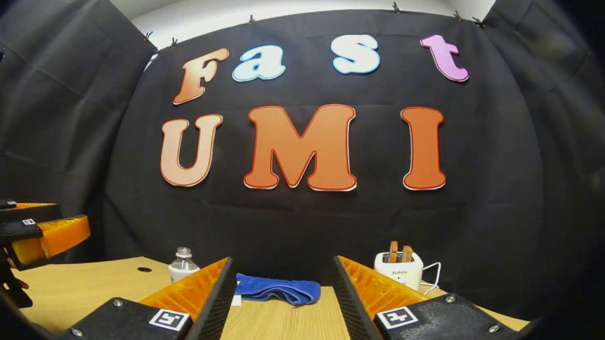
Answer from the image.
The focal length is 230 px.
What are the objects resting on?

A light wooden table

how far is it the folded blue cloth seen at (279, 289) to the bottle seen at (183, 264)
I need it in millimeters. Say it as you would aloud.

Three hundred thirty-six millimetres

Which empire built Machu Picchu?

The Inca Empire

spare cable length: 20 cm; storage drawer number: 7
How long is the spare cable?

20 cm

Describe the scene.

A wooden table holds a bottle, a blue cloth and a toaster with bread in it, with gripper fingers in the foreground. Behind it hangs a black curtain with large colourful letters spelling "Fast UMI". Another orange and black gripper part is visible at the left.

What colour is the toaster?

White

